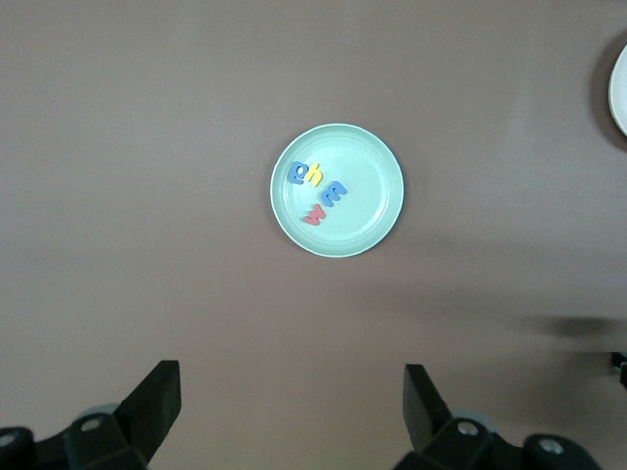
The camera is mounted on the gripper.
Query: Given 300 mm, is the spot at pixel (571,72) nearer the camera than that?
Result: No.
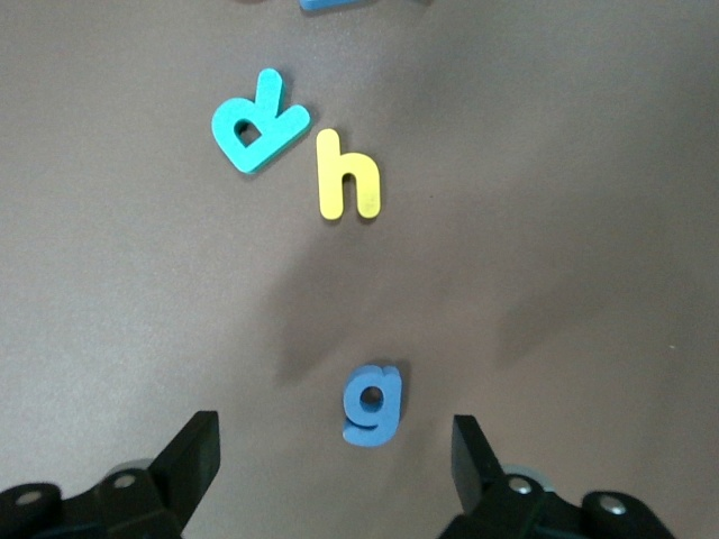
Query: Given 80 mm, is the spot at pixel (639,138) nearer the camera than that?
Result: No.
